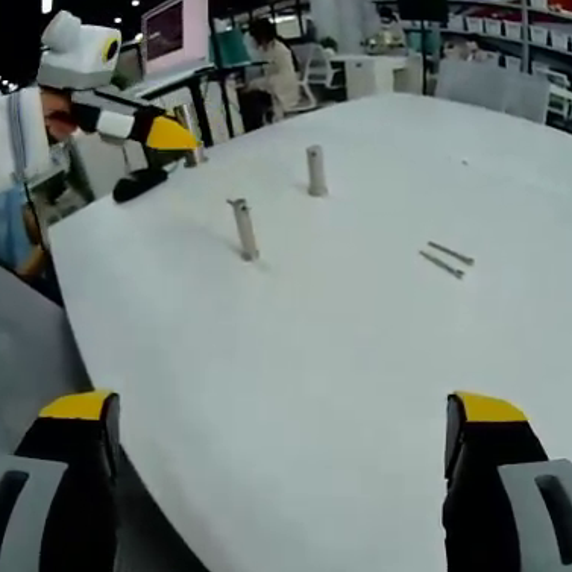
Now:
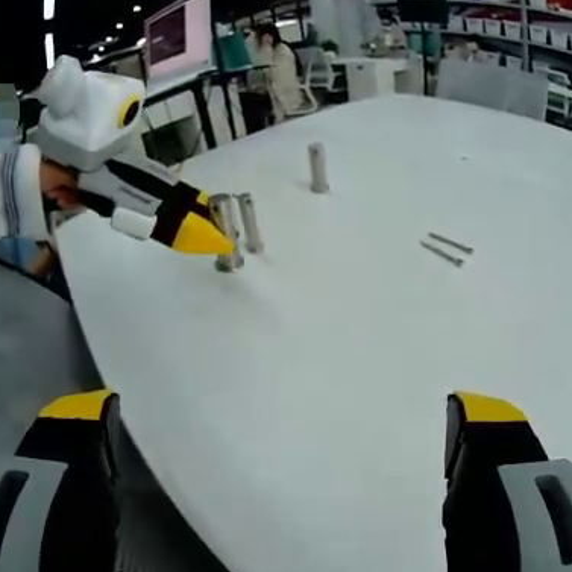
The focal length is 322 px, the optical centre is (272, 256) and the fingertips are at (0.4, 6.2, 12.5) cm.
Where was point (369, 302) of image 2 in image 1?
[367, 314]
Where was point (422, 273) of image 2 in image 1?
[421, 282]
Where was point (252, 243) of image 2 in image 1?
[247, 250]
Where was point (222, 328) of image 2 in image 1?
[217, 337]
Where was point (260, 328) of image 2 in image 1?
[256, 332]
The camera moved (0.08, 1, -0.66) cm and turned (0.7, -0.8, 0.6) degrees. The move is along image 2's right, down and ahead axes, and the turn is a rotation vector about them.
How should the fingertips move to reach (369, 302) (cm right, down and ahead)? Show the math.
Same point in image 1: (367, 314)
Lens distortion: too large to triangulate
Estimated depth ≈ 25.3 cm
Right of the camera ≈ 7.9 cm
Down from the camera ≈ 3.8 cm
Offset = (right, down, depth) − fingertips = (7.9, 3.8, 25.3) − (0.4, 6.2, 12.5) = (7.5, -2.4, 12.8) cm
Between the fingers? no
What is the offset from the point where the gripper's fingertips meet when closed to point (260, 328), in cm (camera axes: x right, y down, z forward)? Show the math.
Same point in image 1: (256, 332)
Lens distortion: small
With the camera's turn undone = (256, 332) rotated by (-0.7, 0.8, -0.6) degrees = (261, 336)
Parallax in y = 336 − 328 = 8 px, too small to triangulate
Estimated depth ≈ 25.1 cm
Right of the camera ≈ -1.0 cm
Down from the camera ≈ 5.8 cm
Offset = (right, down, depth) − fingertips = (-1.0, 5.8, 25.1) − (0.4, 6.2, 12.5) = (-1.4, -0.4, 12.6) cm
Between the fingers? no
